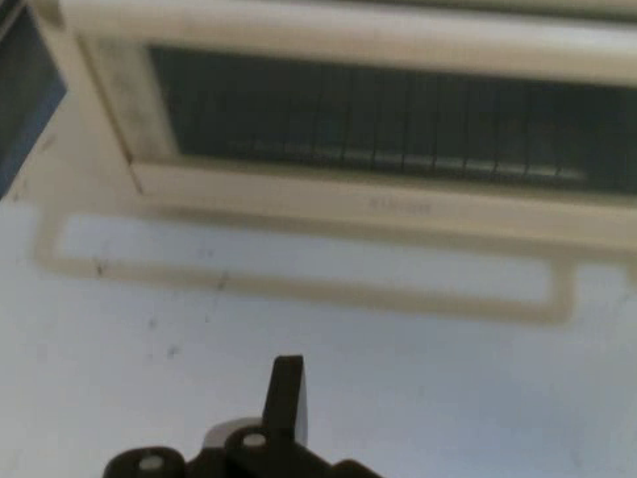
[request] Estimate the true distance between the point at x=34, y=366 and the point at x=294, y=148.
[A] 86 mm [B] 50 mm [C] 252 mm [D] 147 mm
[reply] [C] 252 mm
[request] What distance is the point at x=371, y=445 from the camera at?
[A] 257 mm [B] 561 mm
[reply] [B] 561 mm
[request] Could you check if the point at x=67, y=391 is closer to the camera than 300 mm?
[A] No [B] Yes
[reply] [A] No
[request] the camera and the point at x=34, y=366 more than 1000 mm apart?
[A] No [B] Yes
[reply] [A] No
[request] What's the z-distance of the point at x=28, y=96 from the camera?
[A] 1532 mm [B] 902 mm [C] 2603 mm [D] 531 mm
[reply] [B] 902 mm
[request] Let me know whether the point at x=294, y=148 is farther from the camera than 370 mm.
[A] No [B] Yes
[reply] [B] Yes
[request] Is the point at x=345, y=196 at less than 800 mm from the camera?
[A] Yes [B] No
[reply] [A] Yes
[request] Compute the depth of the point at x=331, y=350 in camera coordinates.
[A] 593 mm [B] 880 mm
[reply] [A] 593 mm
